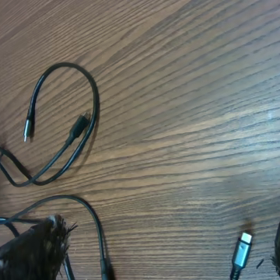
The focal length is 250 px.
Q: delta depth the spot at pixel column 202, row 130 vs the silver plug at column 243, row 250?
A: 31 mm.
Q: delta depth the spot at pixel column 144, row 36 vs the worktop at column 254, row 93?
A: 64 mm.
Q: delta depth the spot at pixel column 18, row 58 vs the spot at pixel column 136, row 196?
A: 121 mm.
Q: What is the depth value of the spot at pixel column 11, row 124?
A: 380 mm.
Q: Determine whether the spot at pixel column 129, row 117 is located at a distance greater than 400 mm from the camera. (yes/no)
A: No.
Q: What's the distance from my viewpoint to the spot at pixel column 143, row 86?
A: 260 mm.
